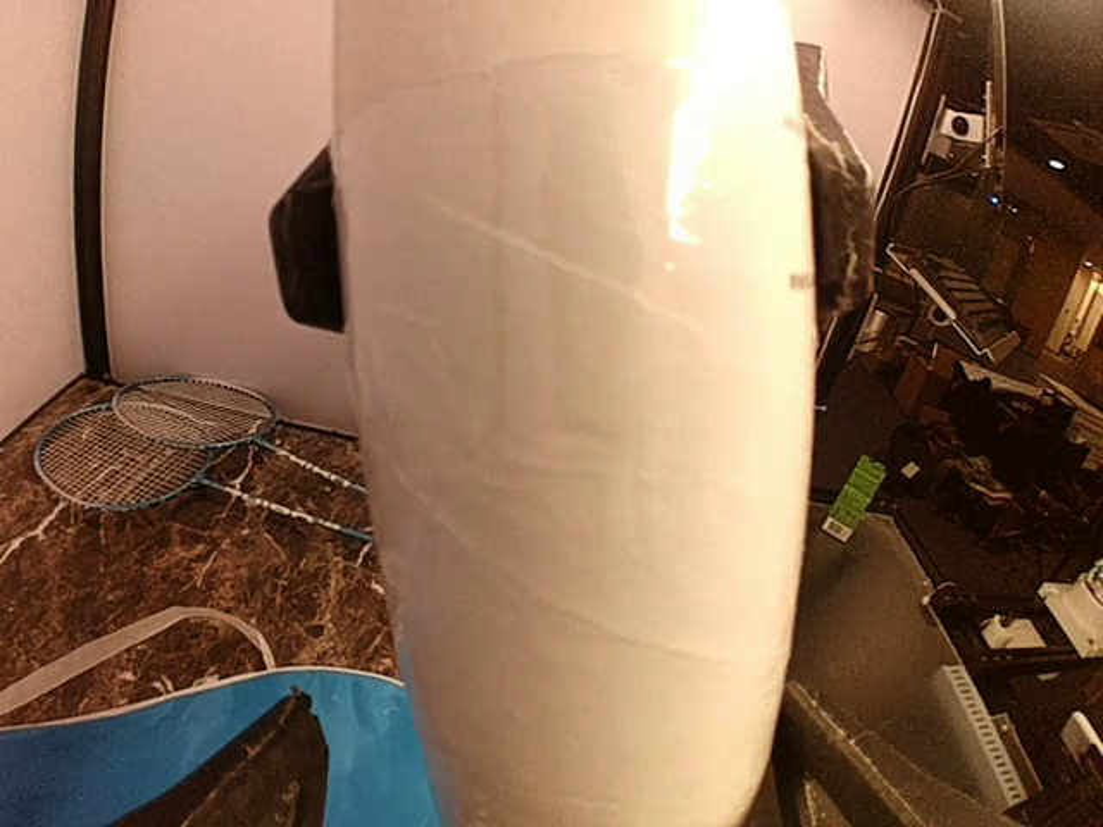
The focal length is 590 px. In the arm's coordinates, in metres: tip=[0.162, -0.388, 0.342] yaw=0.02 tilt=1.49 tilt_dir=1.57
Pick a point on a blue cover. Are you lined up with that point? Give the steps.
Blue cover: pixel (78, 771)
Spot straight below the gripper: (551, 729)
Offset right in the picture ≈ -0.255 m
Offset up in the picture ≈ 0.059 m, ignoring height (the point only appears below the landing spot because of the viewpoint)
Picture right, in the arm's axes = (cos(yaw), sin(yaw)) = (cos(0.02), sin(0.02)) = (1.000, 0.020)
Picture up, in the arm's axes = (-sin(yaw), cos(yaw)) = (-0.020, 1.000)
Move = offset right × picture right + offset up × picture up = -0.255 × (1.000, 0.020) + 0.059 × (-0.020, 1.000) = (-0.256, 0.054) m
Goal = tip + move = (0.162, -0.388) + (-0.256, 0.054) = (-0.094, -0.334) m
Distance to move = √((-0.256)² + 0.054²) = 0.262 m
Lined up (within 0.02 m)? 0.262 ≥ 0.02, so no
